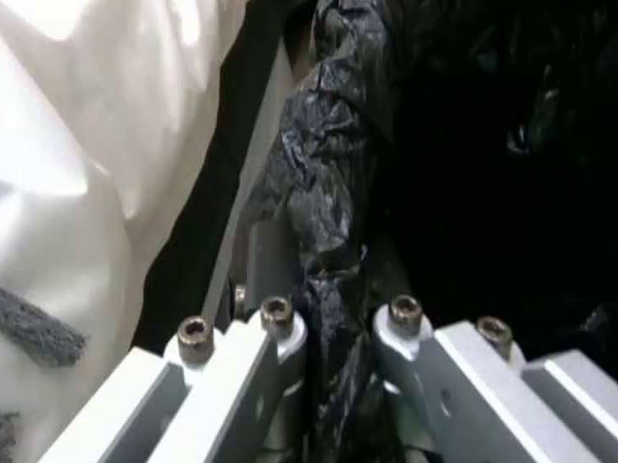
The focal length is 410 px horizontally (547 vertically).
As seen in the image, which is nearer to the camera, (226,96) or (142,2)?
(142,2)

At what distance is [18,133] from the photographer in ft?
0.67

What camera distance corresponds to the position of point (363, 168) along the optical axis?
13.2cm

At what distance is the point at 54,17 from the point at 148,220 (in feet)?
0.41

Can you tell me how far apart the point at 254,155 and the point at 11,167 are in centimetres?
42.8

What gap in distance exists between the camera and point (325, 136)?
0.440 feet

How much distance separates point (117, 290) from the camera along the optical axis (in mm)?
252

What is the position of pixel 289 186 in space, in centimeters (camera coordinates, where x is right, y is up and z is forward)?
(-0.6, 1.1, 12.9)

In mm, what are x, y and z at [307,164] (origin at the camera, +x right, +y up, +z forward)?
(-1, 16, 130)

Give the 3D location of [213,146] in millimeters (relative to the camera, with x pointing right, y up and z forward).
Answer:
(-119, 80, 502)

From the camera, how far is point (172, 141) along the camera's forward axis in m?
0.33

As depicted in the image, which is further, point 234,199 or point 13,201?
point 234,199

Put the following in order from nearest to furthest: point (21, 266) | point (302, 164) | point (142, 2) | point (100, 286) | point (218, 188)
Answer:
1. point (302, 164)
2. point (21, 266)
3. point (100, 286)
4. point (142, 2)
5. point (218, 188)

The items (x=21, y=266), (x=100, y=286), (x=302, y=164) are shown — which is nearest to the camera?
(x=302, y=164)

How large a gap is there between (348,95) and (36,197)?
17.3cm

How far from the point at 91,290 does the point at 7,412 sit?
0.06 meters

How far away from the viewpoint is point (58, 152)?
8.79 inches

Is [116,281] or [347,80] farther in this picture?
[116,281]

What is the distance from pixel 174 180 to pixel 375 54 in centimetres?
25.2

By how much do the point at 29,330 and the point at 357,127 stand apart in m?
0.17

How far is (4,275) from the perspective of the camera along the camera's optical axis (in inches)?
7.23

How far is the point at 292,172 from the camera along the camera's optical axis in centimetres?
13.0

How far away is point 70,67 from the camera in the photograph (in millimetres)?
250
